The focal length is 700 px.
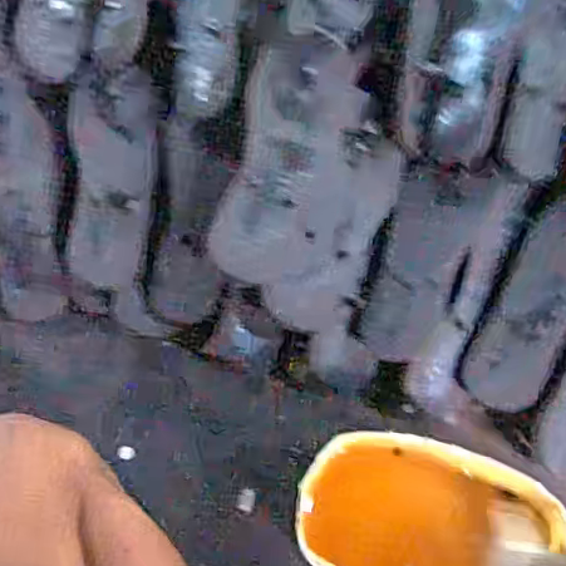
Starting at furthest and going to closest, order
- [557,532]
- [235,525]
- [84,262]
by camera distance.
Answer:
[84,262], [235,525], [557,532]

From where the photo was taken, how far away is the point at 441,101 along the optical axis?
699mm

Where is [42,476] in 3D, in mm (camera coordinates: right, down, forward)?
(-181, 145, 510)

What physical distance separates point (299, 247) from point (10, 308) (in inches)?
10.80

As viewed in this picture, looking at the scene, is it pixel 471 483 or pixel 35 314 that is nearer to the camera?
pixel 471 483

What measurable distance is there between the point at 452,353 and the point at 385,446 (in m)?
0.123

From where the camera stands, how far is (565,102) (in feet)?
2.243

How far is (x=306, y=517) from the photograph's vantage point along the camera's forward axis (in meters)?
0.532

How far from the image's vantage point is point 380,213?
66.2 centimetres

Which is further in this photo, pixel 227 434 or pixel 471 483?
pixel 227 434

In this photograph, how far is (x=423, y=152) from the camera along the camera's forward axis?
0.683 meters

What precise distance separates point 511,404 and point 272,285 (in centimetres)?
23.7

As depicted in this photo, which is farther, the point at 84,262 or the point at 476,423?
the point at 84,262

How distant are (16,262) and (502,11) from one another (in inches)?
20.52

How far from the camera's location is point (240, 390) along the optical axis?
2.098 ft

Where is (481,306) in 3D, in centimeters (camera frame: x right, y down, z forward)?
(17.9, 2.3, 63.7)

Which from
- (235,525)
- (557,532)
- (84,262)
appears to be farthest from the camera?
(84,262)

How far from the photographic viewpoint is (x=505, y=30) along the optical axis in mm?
709

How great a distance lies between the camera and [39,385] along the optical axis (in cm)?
64.4

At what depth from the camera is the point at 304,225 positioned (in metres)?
0.652

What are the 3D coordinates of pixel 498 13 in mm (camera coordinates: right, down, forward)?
(207, -256, 717)

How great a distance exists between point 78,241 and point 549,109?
1.505 feet

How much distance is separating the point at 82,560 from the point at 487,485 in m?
0.315
